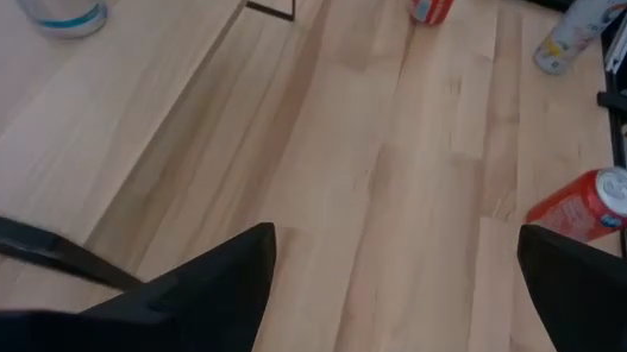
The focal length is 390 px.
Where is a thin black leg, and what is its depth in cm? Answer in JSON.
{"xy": [18, 240], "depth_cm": 20.6}
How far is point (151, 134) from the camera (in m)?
0.28
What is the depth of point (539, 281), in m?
0.10
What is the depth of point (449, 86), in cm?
55.5
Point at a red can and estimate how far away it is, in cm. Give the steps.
Location: (597, 205)
Edge pixels: (575, 180), (597, 237)
Span in the image = sqrt((597 - 575)^2 + (237 - 180)^2) = 61 px
True span: about 6.1 cm
Distance from the camera = focal length * true span / span in the image = 390 * 6.1 / 61 = 39.0 cm
